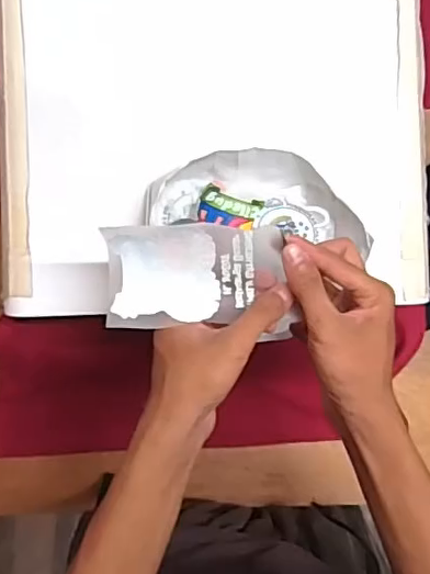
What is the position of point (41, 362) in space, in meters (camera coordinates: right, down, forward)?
(-0.187, 0.082, 0.664)

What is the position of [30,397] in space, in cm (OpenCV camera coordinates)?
(-20.4, 12.3, 68.0)

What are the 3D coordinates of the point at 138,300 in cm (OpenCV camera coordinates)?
(-5.5, 1.0, 44.5)

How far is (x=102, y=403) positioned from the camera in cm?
70.1

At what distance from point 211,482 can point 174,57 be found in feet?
1.551

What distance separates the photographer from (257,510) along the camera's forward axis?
0.673 m

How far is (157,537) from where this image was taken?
1.352 feet

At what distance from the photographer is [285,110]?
603 millimetres

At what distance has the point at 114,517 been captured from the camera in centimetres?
39.6

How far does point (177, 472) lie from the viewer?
41.7 cm

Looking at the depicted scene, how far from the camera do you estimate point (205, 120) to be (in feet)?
1.987

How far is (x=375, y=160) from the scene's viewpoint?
0.591 meters

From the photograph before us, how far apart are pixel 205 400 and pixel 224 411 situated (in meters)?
0.327

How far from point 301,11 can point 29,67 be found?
26.5cm

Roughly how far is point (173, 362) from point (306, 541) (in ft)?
1.135

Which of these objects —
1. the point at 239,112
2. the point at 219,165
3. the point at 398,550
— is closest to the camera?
the point at 398,550

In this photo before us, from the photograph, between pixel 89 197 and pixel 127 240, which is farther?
pixel 89 197

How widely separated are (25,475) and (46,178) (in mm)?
346

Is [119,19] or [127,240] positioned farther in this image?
[119,19]

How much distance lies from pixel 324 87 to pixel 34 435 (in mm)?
486

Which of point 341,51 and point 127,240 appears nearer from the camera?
point 127,240

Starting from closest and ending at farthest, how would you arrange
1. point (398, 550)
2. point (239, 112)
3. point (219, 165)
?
point (398, 550) < point (219, 165) < point (239, 112)

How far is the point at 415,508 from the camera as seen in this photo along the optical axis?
40.1cm
